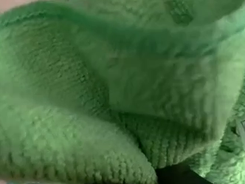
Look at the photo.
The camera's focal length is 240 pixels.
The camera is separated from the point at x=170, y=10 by 11.1 cm.
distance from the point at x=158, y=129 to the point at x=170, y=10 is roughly 5.5 cm
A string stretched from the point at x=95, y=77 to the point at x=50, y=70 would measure 2.3 cm.
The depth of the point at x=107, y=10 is 11.2 cm.
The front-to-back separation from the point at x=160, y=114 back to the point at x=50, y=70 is 2.2 cm.
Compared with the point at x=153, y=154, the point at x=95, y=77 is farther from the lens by 2.4 cm.
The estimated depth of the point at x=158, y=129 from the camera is 9.4 cm.
